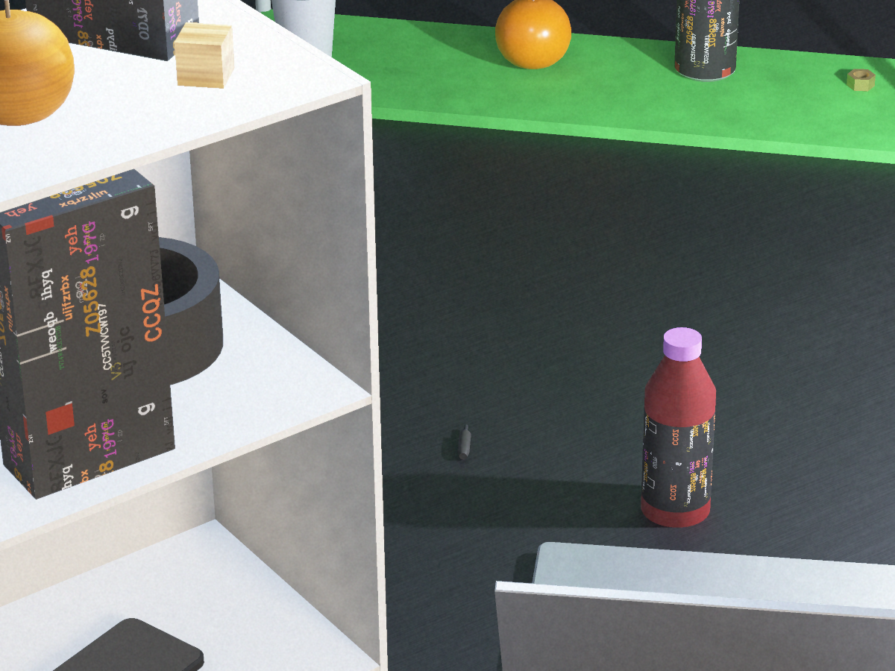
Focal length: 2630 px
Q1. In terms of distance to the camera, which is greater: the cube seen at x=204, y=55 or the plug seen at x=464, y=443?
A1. the plug

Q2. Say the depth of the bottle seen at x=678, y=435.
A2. roughly 2.09 m

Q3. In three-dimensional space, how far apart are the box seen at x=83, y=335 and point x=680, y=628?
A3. roughly 0.52 m

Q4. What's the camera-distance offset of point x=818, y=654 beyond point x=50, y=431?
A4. roughly 0.32 m

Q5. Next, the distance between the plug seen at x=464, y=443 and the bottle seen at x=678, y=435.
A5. roughly 0.22 m

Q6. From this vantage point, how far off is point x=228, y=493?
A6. roughly 1.77 m

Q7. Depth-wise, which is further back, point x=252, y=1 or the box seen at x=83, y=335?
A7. point x=252, y=1

